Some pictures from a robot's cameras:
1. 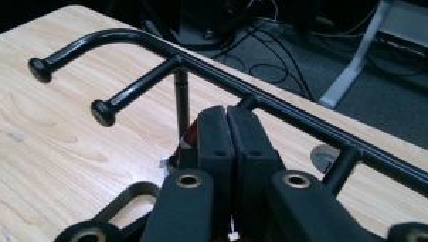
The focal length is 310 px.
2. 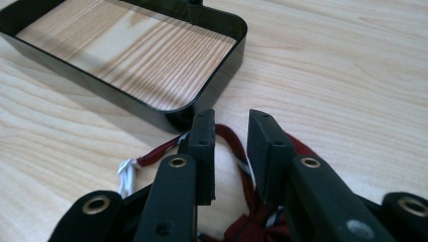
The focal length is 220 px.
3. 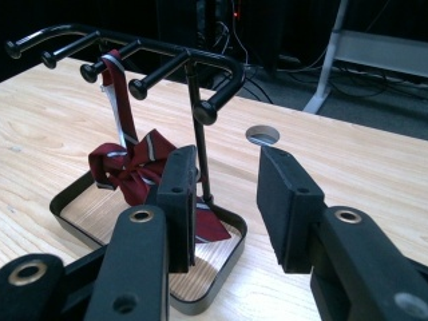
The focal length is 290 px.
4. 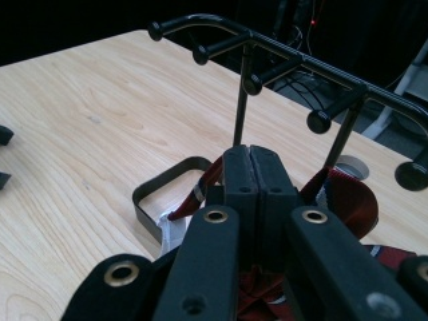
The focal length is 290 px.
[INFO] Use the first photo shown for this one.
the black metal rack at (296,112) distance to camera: 0.4 feet
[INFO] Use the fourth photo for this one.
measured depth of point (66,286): 0.8 feet
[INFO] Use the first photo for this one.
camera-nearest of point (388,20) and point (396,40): point (388,20)
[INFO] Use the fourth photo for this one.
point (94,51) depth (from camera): 1.9 feet
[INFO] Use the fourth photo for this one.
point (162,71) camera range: 1.8 feet
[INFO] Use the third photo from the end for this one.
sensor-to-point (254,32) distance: 0.7 feet
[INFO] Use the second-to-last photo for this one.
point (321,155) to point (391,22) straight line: 4.9 feet
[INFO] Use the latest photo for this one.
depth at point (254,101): 1.6 feet
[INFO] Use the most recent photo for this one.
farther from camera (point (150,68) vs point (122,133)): point (150,68)
